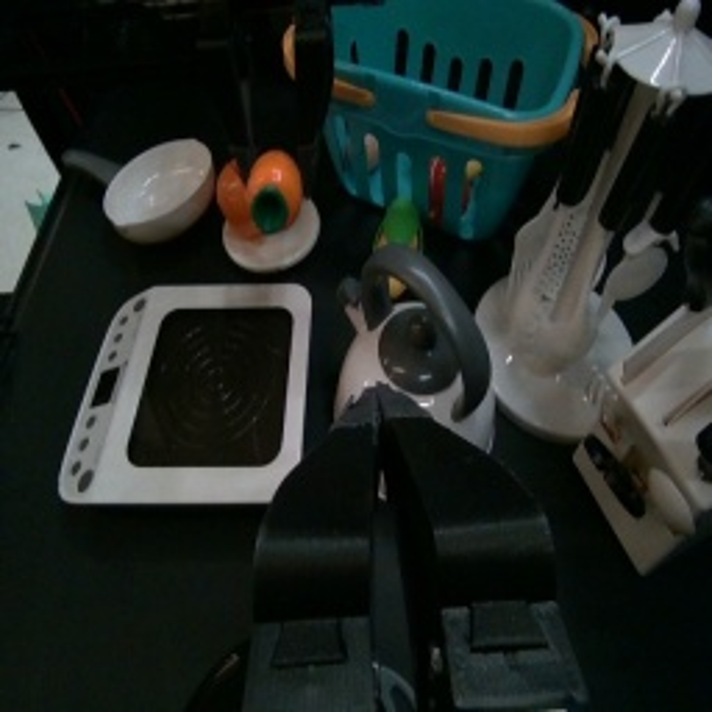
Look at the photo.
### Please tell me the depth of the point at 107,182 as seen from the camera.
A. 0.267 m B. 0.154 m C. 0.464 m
C

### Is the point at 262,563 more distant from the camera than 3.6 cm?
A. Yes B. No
A

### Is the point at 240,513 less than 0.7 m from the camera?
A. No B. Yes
B

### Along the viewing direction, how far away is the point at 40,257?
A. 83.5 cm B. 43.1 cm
B

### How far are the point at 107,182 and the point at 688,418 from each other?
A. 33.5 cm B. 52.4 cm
B

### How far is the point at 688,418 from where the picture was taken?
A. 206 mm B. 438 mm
A

